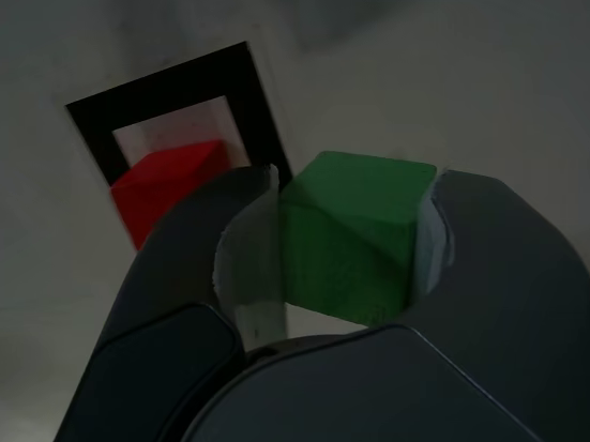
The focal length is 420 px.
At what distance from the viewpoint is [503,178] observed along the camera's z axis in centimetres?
18.4

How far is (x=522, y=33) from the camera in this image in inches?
6.12

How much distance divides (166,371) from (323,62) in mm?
142

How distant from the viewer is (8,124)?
0.675 feet

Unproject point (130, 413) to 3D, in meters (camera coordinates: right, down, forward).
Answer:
(-0.023, 0.027, 0.058)

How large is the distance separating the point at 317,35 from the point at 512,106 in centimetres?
8.3

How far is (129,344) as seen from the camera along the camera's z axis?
0.067 m

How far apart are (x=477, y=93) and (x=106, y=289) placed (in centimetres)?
22.9

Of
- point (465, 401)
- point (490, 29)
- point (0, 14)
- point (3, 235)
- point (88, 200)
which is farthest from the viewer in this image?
point (3, 235)

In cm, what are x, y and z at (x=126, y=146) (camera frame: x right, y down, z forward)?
(-8.3, -3.7, 20.3)

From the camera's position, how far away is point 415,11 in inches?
6.15

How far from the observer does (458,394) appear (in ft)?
0.177

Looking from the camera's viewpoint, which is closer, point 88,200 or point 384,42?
point 384,42

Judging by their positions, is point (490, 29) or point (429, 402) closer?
point (429, 402)

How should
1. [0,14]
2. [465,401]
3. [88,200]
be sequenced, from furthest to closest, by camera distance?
[88,200]
[0,14]
[465,401]

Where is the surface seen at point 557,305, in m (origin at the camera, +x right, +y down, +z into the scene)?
(0.039, 0.013, 0.064)

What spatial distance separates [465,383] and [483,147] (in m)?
0.146

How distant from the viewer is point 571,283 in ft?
0.221

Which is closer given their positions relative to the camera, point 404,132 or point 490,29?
point 490,29

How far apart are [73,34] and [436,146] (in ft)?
0.547

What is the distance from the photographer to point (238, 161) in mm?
199

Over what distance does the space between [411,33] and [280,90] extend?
0.057 metres

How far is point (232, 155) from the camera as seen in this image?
0.197 m
